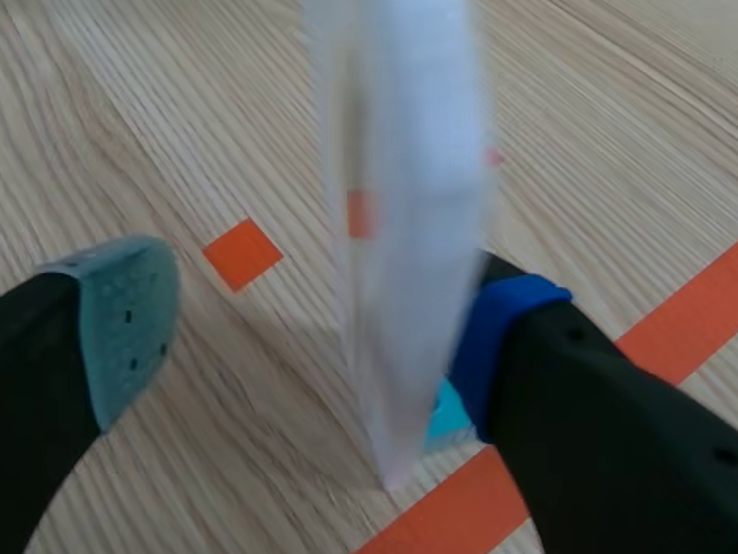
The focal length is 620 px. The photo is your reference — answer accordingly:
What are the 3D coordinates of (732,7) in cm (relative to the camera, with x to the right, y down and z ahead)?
(15.4, -11.4, 25.5)

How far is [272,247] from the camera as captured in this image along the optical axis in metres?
0.198

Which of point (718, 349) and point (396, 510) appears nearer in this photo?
point (396, 510)

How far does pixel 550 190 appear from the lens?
209mm

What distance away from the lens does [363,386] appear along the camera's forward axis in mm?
174

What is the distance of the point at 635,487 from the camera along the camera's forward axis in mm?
80

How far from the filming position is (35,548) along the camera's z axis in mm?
156

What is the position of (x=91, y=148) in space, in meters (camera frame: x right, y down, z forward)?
(-0.100, -0.046, 0.217)

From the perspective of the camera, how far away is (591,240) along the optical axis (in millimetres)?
200

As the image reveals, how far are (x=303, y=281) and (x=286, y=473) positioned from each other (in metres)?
0.057

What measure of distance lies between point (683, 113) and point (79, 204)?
22.0 centimetres

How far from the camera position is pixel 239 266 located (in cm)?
19.5

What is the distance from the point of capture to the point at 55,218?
203 millimetres

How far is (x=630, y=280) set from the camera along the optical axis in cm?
19.4

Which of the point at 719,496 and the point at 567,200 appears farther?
the point at 567,200

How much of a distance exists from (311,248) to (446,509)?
0.286ft

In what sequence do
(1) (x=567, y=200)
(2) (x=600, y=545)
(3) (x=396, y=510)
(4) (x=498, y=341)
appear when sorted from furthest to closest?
1. (1) (x=567, y=200)
2. (3) (x=396, y=510)
3. (4) (x=498, y=341)
4. (2) (x=600, y=545)

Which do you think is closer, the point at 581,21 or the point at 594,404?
the point at 594,404

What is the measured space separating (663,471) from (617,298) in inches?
4.86

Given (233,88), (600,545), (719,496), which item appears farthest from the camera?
(233,88)

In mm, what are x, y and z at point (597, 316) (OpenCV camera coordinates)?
(69, 12, 188)

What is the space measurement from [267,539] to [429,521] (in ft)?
0.136

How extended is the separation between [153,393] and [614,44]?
215mm
